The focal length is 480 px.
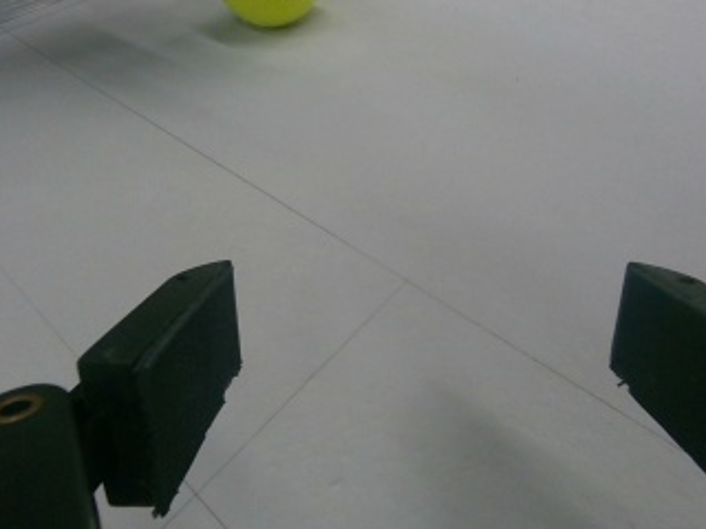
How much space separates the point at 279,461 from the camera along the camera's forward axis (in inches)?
5.40

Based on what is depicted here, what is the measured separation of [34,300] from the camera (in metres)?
0.184

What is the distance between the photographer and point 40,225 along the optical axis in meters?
0.210

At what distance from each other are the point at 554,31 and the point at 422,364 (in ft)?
0.749

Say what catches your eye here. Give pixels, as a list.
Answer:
- ball (270,12)

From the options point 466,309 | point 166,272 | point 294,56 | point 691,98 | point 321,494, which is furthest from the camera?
point 294,56

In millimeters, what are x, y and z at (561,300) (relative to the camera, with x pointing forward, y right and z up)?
(161, 72, -13)

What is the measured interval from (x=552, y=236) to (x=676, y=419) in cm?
10.7

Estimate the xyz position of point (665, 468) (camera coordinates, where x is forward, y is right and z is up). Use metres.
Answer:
(0.125, 0.085, -0.056)

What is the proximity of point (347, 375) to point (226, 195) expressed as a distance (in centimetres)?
10.3

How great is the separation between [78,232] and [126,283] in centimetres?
4.1

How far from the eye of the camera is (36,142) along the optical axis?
0.821ft

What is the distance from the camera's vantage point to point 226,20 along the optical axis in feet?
1.038

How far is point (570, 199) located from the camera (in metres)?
0.190

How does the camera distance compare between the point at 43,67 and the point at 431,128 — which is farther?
the point at 43,67

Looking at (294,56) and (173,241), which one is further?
(294,56)

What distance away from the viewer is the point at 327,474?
134 millimetres

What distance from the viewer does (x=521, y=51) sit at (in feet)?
0.859
